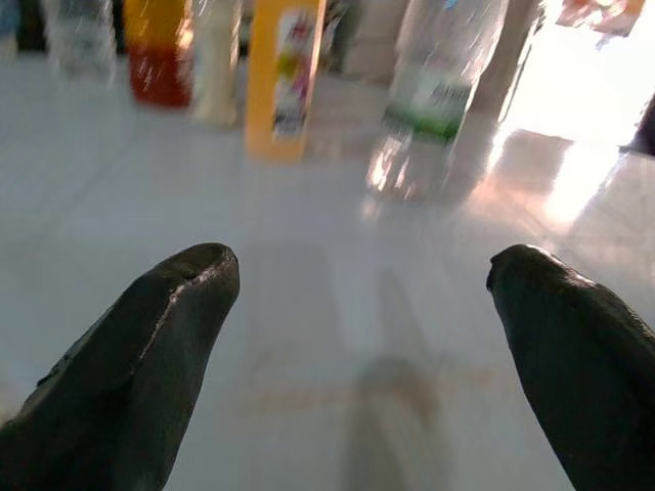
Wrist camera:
Query: Need the closer of point (417, 434) and point (174, 300) to the camera.
Result: point (174, 300)
Query: How far does the camera sit from point (384, 320)? Answer in centimetres.
Result: 18.1
Query: Compute the depth of point (622, 350) in camera coordinates. Answer in centimetres.
Result: 6.3
Query: At what distance from the camera does point (162, 307) appear? Answer in centimetres.
Result: 6.7
